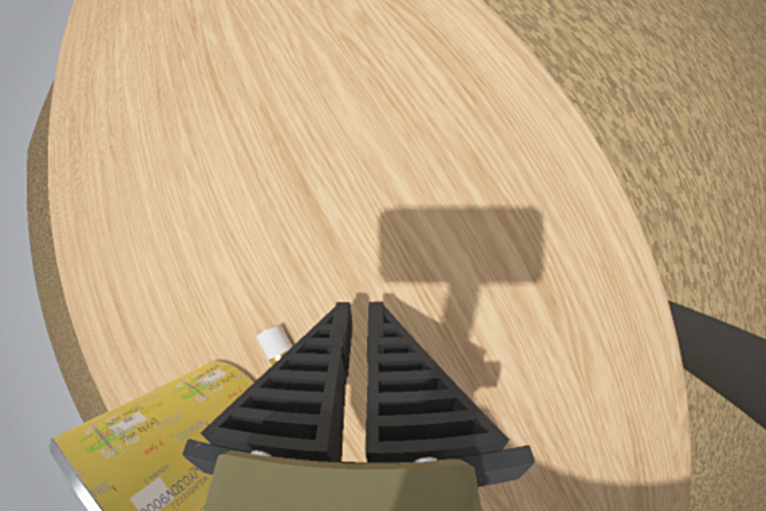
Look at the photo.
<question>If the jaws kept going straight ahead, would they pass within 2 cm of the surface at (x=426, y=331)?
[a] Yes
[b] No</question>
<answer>b</answer>
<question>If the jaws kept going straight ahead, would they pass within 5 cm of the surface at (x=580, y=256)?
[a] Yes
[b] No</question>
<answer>b</answer>
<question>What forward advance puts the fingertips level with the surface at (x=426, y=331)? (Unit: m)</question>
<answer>0.008 m</answer>
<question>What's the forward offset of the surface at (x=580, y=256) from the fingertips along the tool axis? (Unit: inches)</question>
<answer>0.3 in</answer>
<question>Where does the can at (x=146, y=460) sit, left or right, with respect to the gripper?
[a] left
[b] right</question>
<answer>a</answer>
